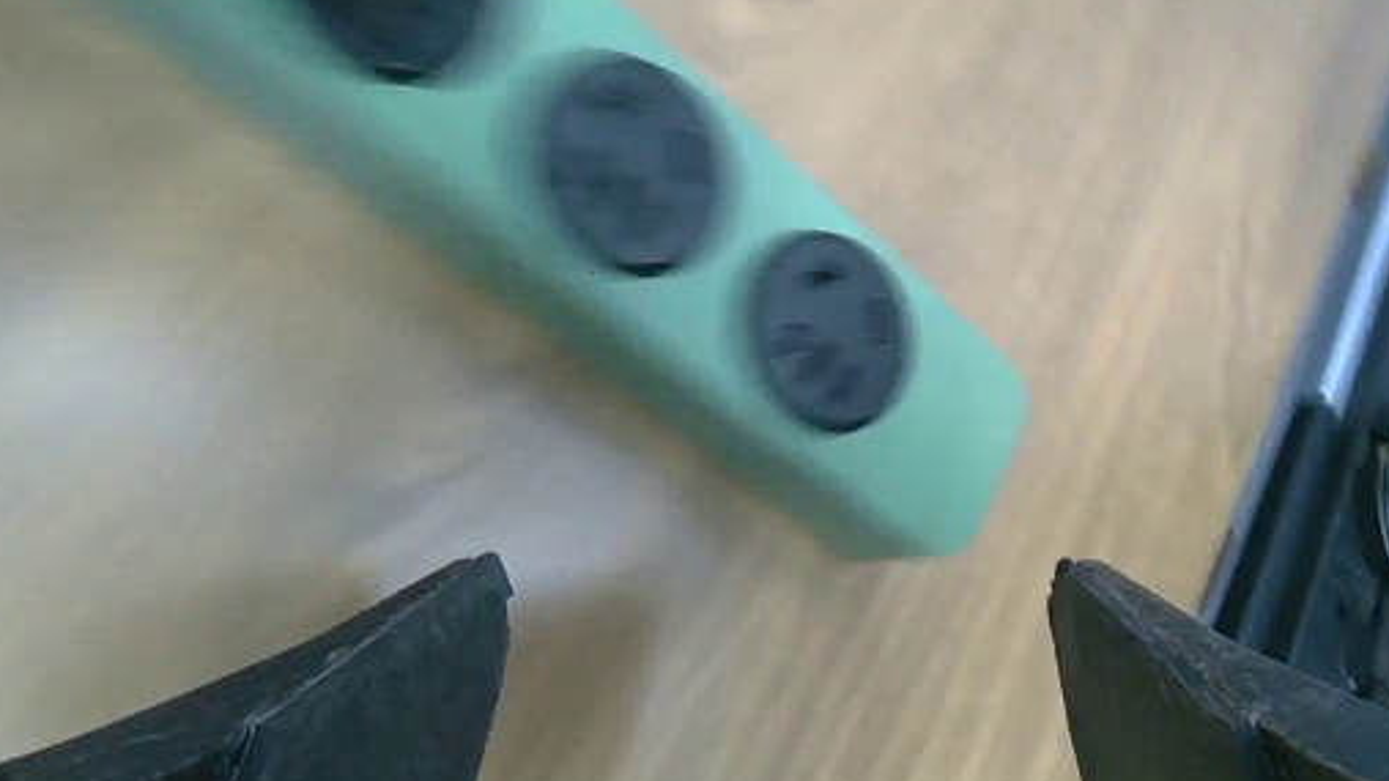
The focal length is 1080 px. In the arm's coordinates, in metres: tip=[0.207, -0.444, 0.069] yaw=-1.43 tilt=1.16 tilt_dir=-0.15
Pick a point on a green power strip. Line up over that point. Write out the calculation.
Green power strip: pixel (897, 475)
Spot straight below the gripper: (617, 599)
Error right in the picture ≈ 0.043 m
Error up in the picture ≈ 0.022 m
Picture right, in the arm's axes = (cos(yaw), sin(yaw)) = (cos(-1.43), sin(-1.43)) = (0.140, -0.990)
Picture up, in the arm's axes = (-sin(yaw), cos(yaw)) = (0.990, 0.140)
Move = error right × picture right + error up × picture up = 0.043 × (0.140, -0.990) + 0.022 × (0.990, 0.140) = (0.028, -0.039) m
New position = tip + move = (0.207, -0.444) + (0.028, -0.039) = (0.235, -0.483) m
Distance to move = √(0.028² + (-0.039)²) = 0.048 m
Lined up already (within 0.02 m)? 0.048 ≥ 0.02, so no
